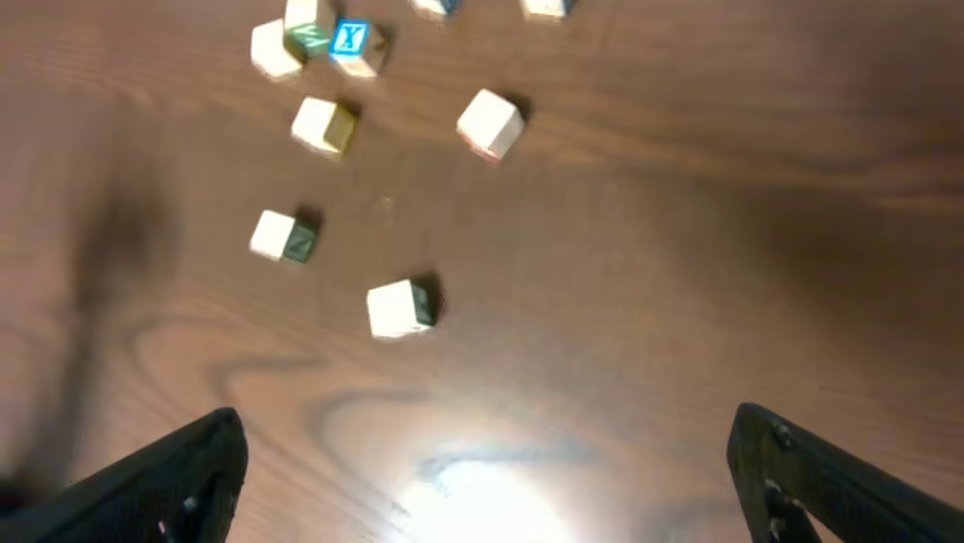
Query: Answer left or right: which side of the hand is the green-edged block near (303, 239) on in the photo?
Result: Left
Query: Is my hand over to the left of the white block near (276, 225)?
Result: Nope
